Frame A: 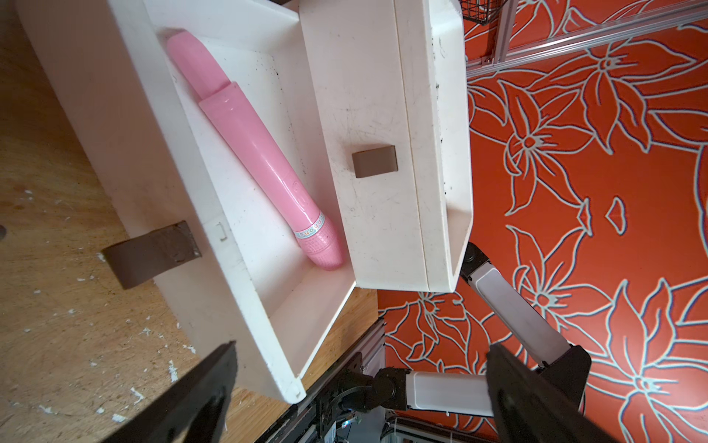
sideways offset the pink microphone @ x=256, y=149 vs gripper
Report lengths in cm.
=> 8.3 centimetres left.
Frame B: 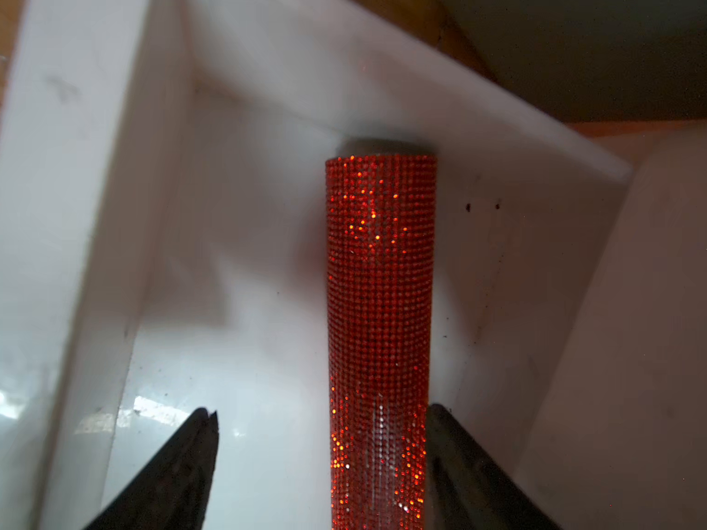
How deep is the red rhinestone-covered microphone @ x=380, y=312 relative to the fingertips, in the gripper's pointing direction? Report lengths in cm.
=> 2.3 centimetres.
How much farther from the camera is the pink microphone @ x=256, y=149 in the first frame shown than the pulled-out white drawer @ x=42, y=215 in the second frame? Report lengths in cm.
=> 15.0 centimetres.
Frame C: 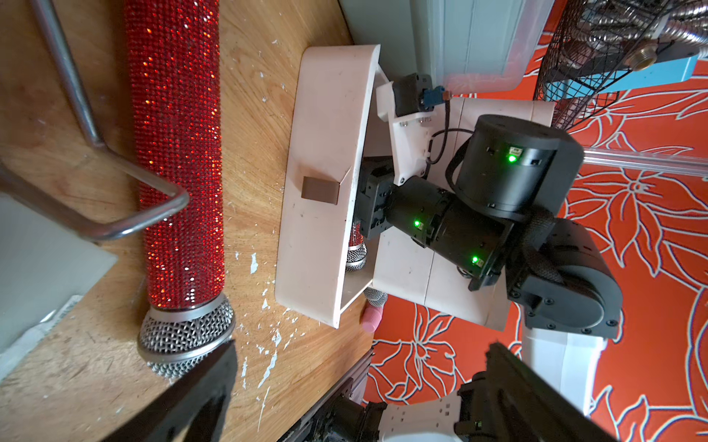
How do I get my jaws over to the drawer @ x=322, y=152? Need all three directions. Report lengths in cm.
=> 3.3 centimetres left, 2.9 centimetres up, 17.9 centimetres forward.
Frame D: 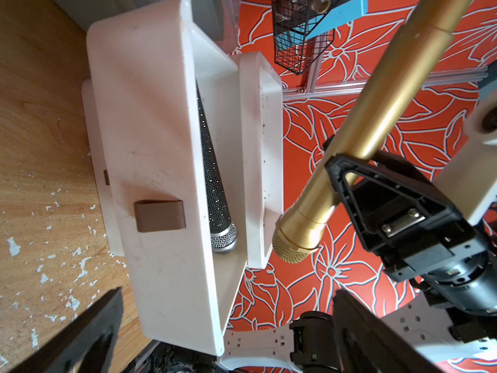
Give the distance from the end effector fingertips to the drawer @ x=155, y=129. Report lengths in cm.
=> 10.6 centimetres.
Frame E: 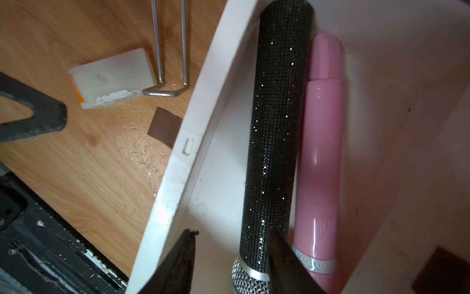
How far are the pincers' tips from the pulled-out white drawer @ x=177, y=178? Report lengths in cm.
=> 4.5 centimetres.
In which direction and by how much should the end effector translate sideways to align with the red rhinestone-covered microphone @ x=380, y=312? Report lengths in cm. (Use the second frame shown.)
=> 2.0 centimetres right.
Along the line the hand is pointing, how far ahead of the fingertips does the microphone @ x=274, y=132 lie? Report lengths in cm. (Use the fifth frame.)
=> 5.8 centimetres.
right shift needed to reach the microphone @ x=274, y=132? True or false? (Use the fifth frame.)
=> True.
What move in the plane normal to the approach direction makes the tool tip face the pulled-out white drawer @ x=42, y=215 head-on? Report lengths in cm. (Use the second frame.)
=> 5.0 centimetres left, 6.8 centimetres up.
